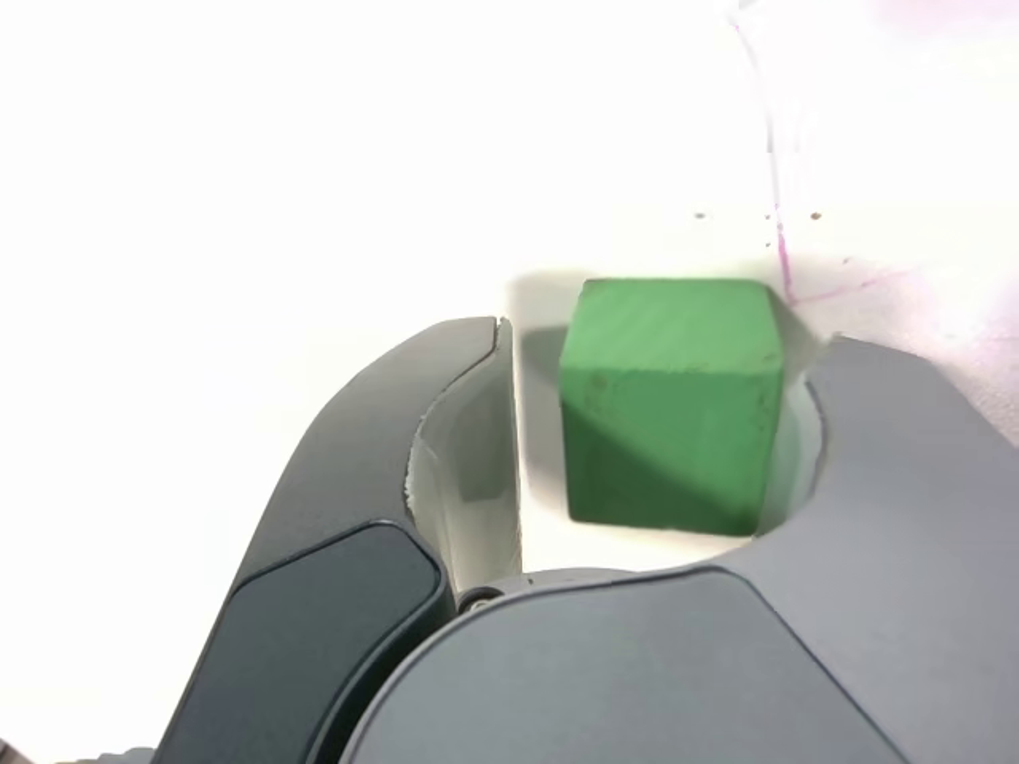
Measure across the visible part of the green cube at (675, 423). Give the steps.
True span ≈ 5.3 cm
Edges: (666, 526), (688, 279)
Apparent span = √((688 − 666)² + (526 − 279)²) = 248 px
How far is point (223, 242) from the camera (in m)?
0.17
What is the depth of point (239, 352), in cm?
18.7
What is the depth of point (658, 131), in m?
0.12
